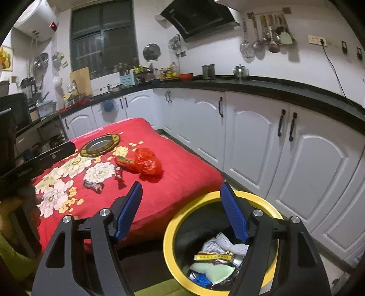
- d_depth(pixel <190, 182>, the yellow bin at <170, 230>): 56 millimetres
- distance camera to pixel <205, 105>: 928 millimetres
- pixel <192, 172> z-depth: 347 millimetres
